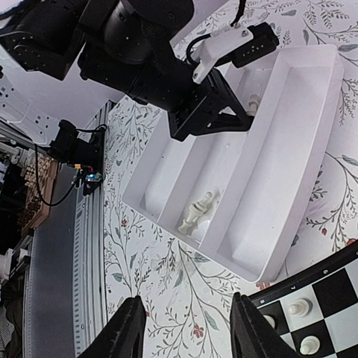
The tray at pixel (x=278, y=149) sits 0.269 meters from the camera.
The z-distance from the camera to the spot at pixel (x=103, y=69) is 0.205 meters.
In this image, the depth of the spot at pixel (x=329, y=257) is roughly 0.180 meters.
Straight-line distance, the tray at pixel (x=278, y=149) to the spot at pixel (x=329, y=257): 0.134 meters.
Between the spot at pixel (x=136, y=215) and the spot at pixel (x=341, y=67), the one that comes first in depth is the spot at pixel (x=341, y=67).
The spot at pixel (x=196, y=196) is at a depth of 0.331 meters.
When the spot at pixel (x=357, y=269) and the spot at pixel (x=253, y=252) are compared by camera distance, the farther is the spot at pixel (x=253, y=252).
